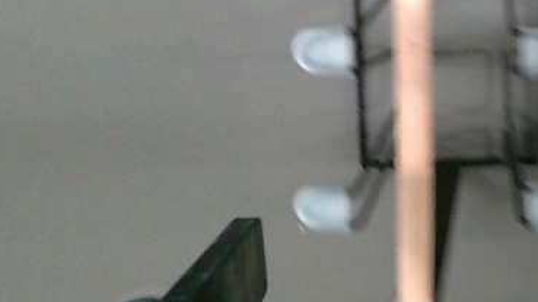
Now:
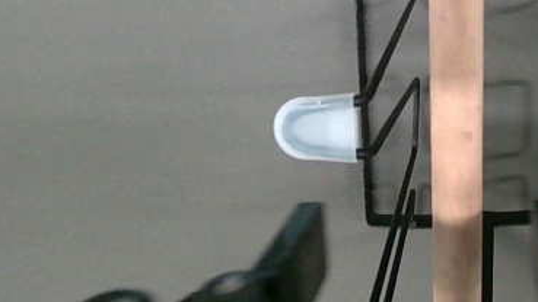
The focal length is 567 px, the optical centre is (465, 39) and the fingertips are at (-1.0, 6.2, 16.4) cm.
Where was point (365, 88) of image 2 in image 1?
[359, 55]
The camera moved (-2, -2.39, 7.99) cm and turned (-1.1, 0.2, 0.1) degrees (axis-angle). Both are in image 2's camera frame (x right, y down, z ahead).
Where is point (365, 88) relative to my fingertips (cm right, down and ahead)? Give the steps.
Match in image 1: (359, 55)
Lens distortion: small
Corrected for the turn = (359, 55) rotated by (1.1, -0.2, -0.1) degrees = (357, 44)
Shift in y = 44 - 88 = -44 px
Pixels from centre = 44 - 39 = 5 px
Depth = (focal length × move down - pixels from centre × move ahead) / shift = (567 × (-2.39) - 5 × 7.99) / (-44) = (-1355.13 - 39.95) / (-44) = -1395.08 / (-44) = 31.7 cm
Right of the camera = (x - centre x) × depth / focal length = (365 - 465) × 31.7 / 567 = -5.6 cm
Down from the camera = (y - centre y) × depth / focal length = (88 - 39) × 31.7 / 567 = 2.7 cm
Offset = (right, down, depth) - fingertips = (-5.6, 2.7, 31.7) - (-1.0, 6.2, 16.4) = (-4.6, -3.5, 15.3) cm
Would closing now pinch that exact spot? no
